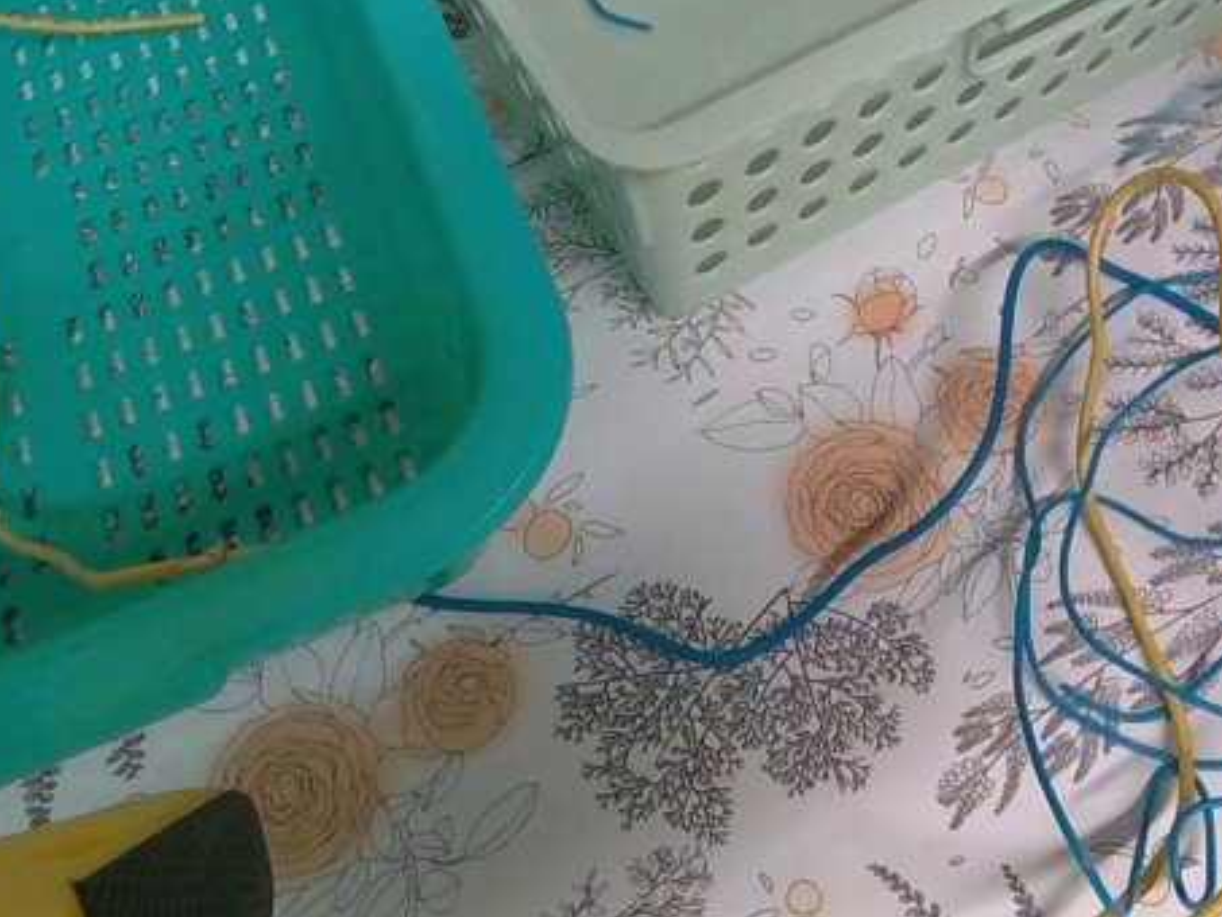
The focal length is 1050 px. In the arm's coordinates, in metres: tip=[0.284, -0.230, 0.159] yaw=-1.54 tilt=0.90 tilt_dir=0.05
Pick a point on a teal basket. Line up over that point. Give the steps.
Teal basket: at (238, 235)
Going straight down, the gripper lands at: (787, 896)
Offset right in the picture ≈ -0.150 m
Offset up in the picture ≈ 0.170 m
Picture right, in the arm's axes = (cos(yaw), sin(yaw)) = (cos(-1.54), sin(-1.54)) = (0.031, -1.000)
Picture up, in the arm's axes = (-sin(yaw), cos(yaw)) = (1.000, 0.031)
Move = offset right × picture right + offset up × picture up = -0.150 × (0.031, -1.000) + 0.170 × (1.000, 0.031) = (0.165, 0.155) m
Target = tip + move = (0.284, -0.230) + (0.165, 0.155) = (0.449, -0.075) m
Length of the move = √(0.165² + 0.155²) = 0.226 m
Already lined up (within 0.02 m)? 0.226 ≥ 0.02, so no
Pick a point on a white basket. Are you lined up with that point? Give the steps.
White basket: at (807, 82)
Going straight down, the gripper lands at: (787, 896)
Offset right in the picture ≈ 0.007 m
Offset up in the picture ≈ 0.142 m
Picture right, in the arm's axes = (cos(yaw), sin(yaw)) = (cos(-1.54), sin(-1.54)) = (0.031, -1.000)
Picture up, in the arm's axes = (-sin(yaw), cos(yaw)) = (1.000, 0.031)
Move = offset right × picture right + offset up × picture up = 0.007 × (0.031, -1.000) + 0.142 × (1.000, 0.031) = (0.142, -0.003) m
Target = tip + move = (0.284, -0.230) + (0.142, -0.003) = (0.426, -0.233) m
Length of the move = √(0.142² + (-0.003)²) = 0.142 m
Lined up (within 0.02 m)? 0.142 ≥ 0.02, so no
